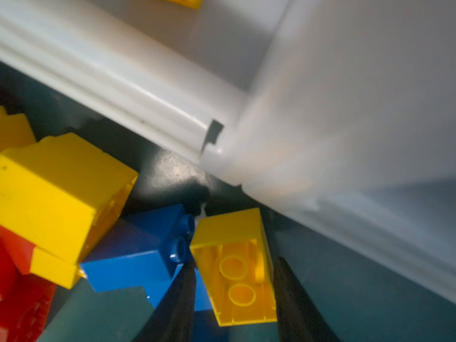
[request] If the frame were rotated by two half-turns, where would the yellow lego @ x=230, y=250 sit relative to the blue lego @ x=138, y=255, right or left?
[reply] Right.
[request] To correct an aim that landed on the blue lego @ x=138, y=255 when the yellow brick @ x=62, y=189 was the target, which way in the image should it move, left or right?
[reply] Left.
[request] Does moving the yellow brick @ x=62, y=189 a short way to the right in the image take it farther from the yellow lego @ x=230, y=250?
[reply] No.
